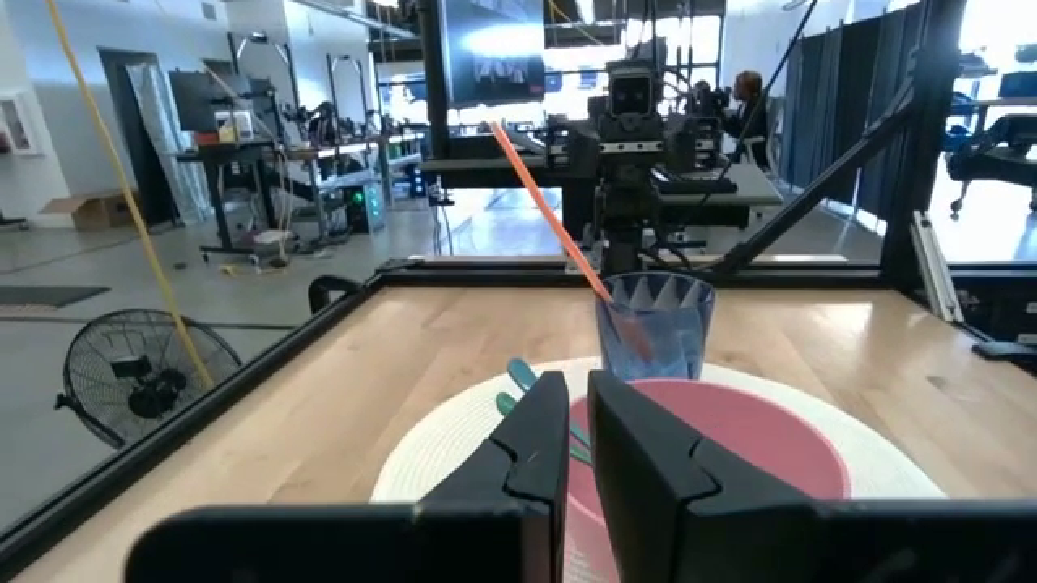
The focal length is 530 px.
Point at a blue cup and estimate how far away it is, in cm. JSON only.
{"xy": [657, 314], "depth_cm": 35.5}
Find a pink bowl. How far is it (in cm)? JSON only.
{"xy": [742, 421], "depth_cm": 31.5}
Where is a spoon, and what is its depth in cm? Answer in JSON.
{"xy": [520, 371], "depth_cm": 30.7}
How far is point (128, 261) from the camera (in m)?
4.71
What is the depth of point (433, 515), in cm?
3.6
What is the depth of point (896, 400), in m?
0.44
